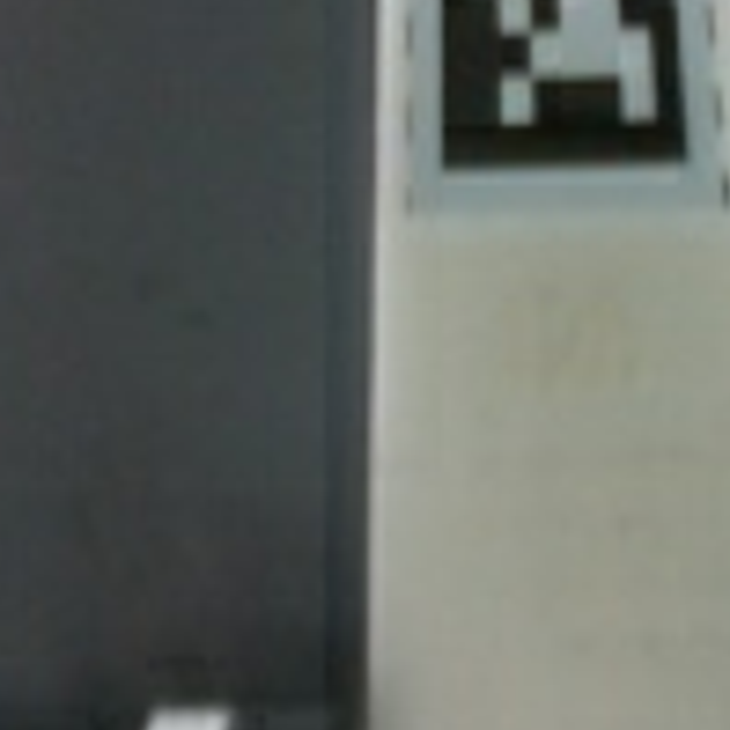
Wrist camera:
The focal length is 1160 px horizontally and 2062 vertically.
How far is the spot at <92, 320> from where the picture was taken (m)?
Roughly 0.317 metres from the viewpoint.
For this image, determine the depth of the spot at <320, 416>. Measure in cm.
About 34.1 centimetres from the camera.
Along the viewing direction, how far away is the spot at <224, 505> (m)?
That's 0.363 metres.
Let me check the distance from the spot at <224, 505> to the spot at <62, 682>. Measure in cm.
~8.4 centimetres
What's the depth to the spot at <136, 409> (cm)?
Depth: 33.6 centimetres.
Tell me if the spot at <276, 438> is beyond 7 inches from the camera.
yes
